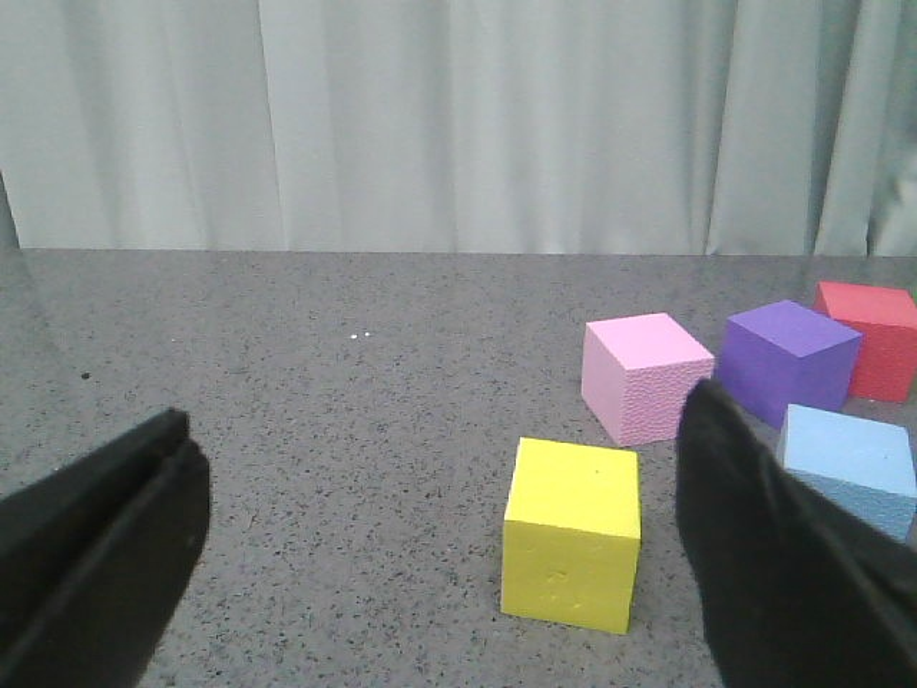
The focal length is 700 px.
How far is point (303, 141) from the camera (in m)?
0.714
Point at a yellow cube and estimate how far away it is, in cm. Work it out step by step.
Pixel: (570, 522)
Endpoints: (560, 621), (583, 446)
Apparent size = sqrt((583 - 560)**2 + (621 - 446)**2) = 177 px
Physical size ~ 8.3 cm
Distance = focal length * physical size / apparent size = 700 * 8.3 / 177 = 32.8 cm
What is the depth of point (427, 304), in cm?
64.6
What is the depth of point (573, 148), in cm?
70.3
